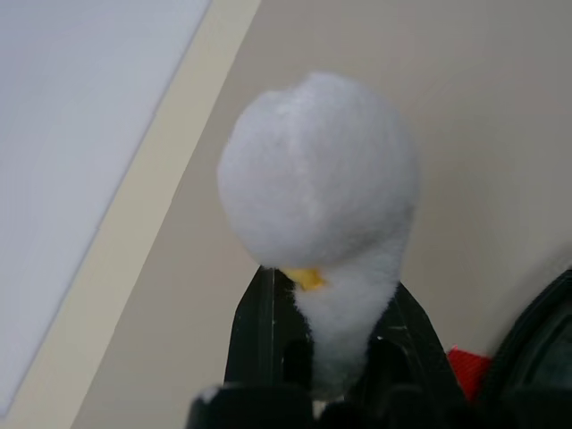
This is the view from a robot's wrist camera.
What distance separates the surface at (393, 290) from the camera in cm? Roughly is fine. Answer in JSON.
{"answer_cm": 7}
From where this photo was taken, how far away is the surface at (298, 335) in cm? Roughly is fine. Answer in JSON.
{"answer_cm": 6}
Depth of the surface at (292, 175) from the viewer in cm? Roughly is fine. Answer in JSON.
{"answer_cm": 6}
From the camera's point of view, which is nearer: the surface at (535, 324) or the surface at (342, 275)? Answer in JSON.
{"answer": "surface at (342, 275)"}
camera to the surface at (414, 324) distance pls
Report lengths in cm. Roughly is fine. Answer in JSON.
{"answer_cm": 6}
What's the depth to the surface at (283, 281) in cm? Roughly is fine. Answer in JSON.
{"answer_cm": 7}
How far is the surface at (393, 290) from the surface at (342, 275) in cm? Roughly is fine. Answer in JSON.
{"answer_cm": 1}
